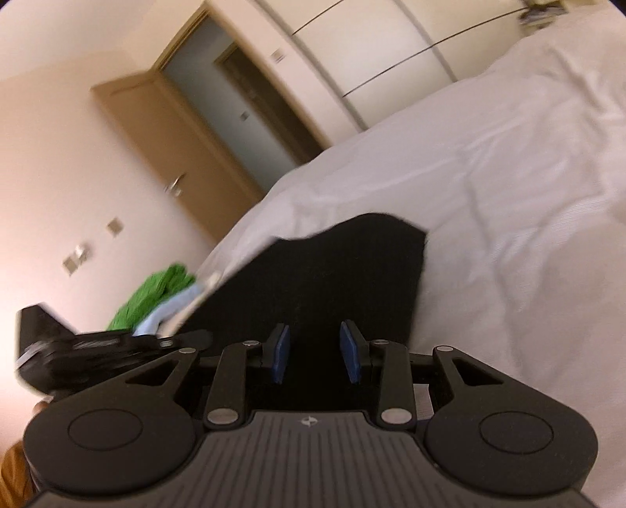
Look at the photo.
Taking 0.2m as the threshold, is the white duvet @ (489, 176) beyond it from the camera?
Yes
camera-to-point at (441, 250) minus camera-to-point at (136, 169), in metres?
-1.44m
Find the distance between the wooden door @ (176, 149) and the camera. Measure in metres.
2.02m
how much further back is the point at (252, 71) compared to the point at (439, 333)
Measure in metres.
2.80m
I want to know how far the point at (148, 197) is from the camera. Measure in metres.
1.79m
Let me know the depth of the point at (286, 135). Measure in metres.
3.58m
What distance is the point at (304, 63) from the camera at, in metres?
1.90m
